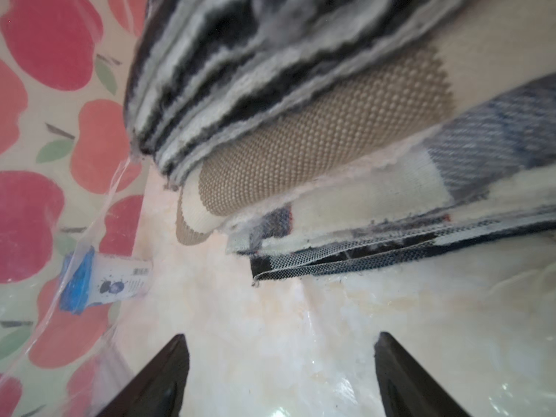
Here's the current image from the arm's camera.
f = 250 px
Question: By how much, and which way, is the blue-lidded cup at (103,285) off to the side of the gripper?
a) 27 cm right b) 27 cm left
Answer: b) 27 cm left

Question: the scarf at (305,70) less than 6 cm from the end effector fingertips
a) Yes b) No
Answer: b) No

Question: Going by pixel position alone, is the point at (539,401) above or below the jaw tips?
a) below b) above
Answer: a) below

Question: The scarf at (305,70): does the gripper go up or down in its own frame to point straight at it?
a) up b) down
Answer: a) up

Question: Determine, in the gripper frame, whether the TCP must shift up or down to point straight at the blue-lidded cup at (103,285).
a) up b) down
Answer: b) down

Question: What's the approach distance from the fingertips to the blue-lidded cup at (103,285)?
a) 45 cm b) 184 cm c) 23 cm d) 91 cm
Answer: c) 23 cm

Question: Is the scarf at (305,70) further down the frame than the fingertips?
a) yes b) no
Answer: b) no

